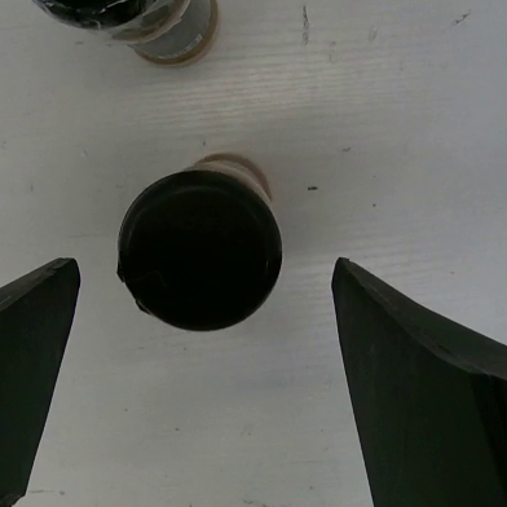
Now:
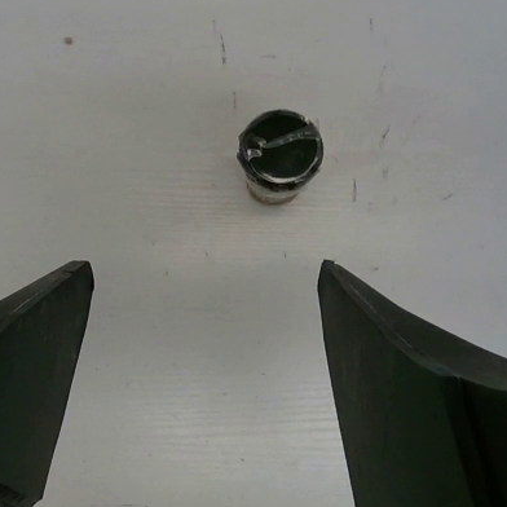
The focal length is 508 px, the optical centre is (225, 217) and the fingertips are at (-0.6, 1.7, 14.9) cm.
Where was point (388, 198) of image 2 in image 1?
[362, 31]
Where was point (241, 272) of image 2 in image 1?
[140, 176]
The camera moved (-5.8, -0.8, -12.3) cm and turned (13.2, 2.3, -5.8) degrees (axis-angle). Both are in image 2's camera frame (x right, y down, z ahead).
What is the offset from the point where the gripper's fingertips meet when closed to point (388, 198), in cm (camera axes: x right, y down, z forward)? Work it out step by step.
Match in image 1: (362, 31)
Lens distortion: small
Without the rotation = (362, 31) rotated by (-13.2, -2.3, 5.8) degrees = (345, 169)
Parallax in x = 345 - 388 = -43 px
Pixels from centre = 345 - 225 = 120 px
Depth = (focal length · move right - pixels from centre · move ahead) / parallax = (508 · (-5.8) - 120 · (-12.3)) / (-43) = (-2946.4 - (-1476)) / (-43) = -1470.4 / (-43) = 34.2 cm
Right of the camera = (x - centre x) · depth / focal length = (388 - 225) · 34.2 / 508 = 11.0 cm
Down from the camera = (y - centre y) · depth / focal length = (198 - 217) · 34.2 / 508 = -1.3 cm
Offset = (right, down, depth) - fingertips = (11.0, -1.3, 34.2) - (-0.6, 1.7, 14.9) = (11.6, -3.0, 19.3) cm
Between the fingers? no
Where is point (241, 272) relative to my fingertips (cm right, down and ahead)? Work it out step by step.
Match in image 1: (140, 176)
Lens distortion: small
Without the rotation = (140, 176) rotated by (-13.2, -2.3, 5.8) degrees = (117, 284)
Parallax in x = 117 - 241 = -124 px
Pixels from centre = 117 - 225 = -108 px
Depth = (focal length · move right - pixels from centre · move ahead) / parallax = (508 · (-5.8) - (-108) · (-12.3)) / (-124) = (-2946.4 - 1328.4) / (-124) = -4274.8 / (-124) = 34.5 cm
Right of the camera = (x - centre x) · depth / focal length = (241 - 225) · 34.5 / 508 = 1.1 cm
Down from the camera = (y - centre y) · depth / focal length = (272 - 217) · 34.5 / 508 = 3.7 cm
Offset = (right, down, depth) - fingertips = (1.1, 3.7, 34.5) - (-0.6, 1.7, 14.9) = (1.7, 2.0, 19.6) cm
Between the fingers? no
